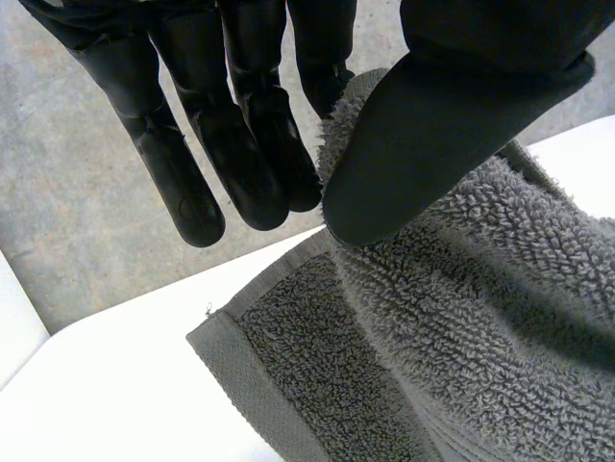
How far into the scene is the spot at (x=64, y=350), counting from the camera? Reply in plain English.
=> 20.5 inches.
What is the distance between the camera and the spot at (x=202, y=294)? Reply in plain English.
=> 22.1 inches.
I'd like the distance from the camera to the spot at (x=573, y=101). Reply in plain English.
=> The spot at (x=573, y=101) sits about 32.1 inches away.
